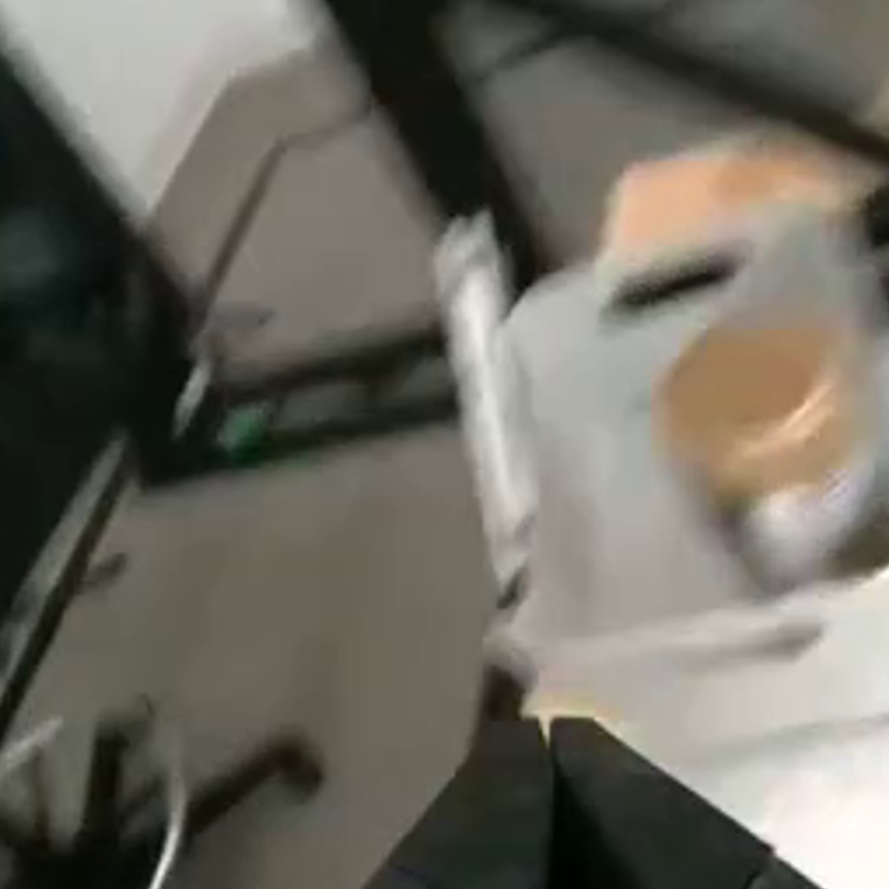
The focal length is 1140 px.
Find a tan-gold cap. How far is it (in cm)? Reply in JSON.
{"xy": [757, 397], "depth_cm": 32.5}
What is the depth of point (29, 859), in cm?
151.2
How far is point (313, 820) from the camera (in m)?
1.543
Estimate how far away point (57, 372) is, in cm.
59.9
